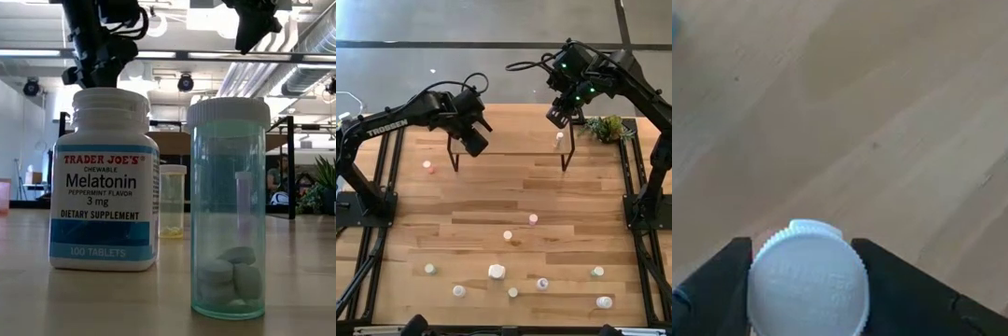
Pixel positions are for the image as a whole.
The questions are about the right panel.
In this image, the depth of the shelf board at 737,113 is roughly 15 cm.
Looking at the small white-capped bottle at 804,291 and the point at 908,217, the one further back is the point at 908,217.
Between the point at 854,284 and the point at 679,228, the one closer to the camera is the point at 854,284.
Measured from the camera, the point at 743,41 is 16 cm away.
